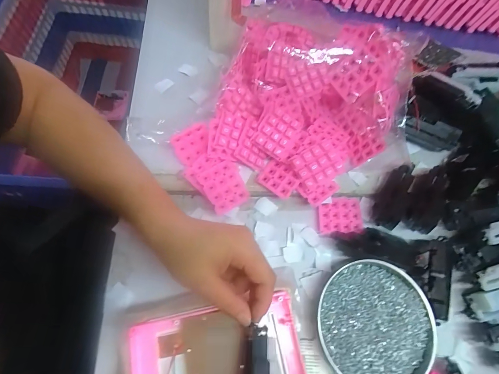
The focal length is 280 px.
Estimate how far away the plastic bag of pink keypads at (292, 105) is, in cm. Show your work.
Edges: (170, 140), (389, 140)
Real size ≈ 29.3 cm
Size in the image = 389 - 170 = 219 px
Depth = focal length × real size / size in the image = 280 × 29.3 / 219 = 37.5 cm
